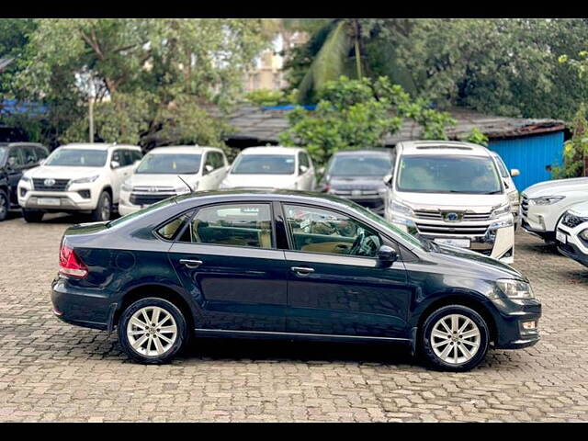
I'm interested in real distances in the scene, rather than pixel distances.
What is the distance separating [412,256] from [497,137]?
18901mm

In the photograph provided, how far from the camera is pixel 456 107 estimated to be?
29.5 meters

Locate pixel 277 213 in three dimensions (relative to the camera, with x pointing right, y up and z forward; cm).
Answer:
(-15, 6, 770)

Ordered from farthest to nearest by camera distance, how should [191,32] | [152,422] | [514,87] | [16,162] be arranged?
[514,87], [191,32], [16,162], [152,422]

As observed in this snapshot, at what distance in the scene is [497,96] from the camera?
2928cm

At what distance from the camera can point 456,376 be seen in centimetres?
749

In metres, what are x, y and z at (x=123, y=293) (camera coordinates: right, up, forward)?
(-1.52, -0.65, 7.52)

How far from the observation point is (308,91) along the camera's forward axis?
3031 centimetres

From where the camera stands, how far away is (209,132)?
85.0 ft

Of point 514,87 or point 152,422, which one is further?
point 514,87

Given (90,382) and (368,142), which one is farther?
(368,142)

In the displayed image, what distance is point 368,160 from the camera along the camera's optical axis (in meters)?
19.4

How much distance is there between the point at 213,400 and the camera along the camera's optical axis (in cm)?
660

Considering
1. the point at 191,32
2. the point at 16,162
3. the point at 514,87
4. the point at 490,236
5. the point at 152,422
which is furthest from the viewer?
the point at 514,87

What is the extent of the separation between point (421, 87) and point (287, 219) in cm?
2280

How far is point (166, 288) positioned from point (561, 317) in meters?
5.03

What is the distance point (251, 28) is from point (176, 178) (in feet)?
34.7

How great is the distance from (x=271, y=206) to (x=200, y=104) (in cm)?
2058

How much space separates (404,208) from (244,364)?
5.57 metres

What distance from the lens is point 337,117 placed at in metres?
23.9

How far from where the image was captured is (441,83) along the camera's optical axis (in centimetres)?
2806

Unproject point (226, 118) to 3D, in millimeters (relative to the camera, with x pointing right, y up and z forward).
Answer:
(-2179, 3306, 27312)

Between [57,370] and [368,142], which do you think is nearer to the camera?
[57,370]
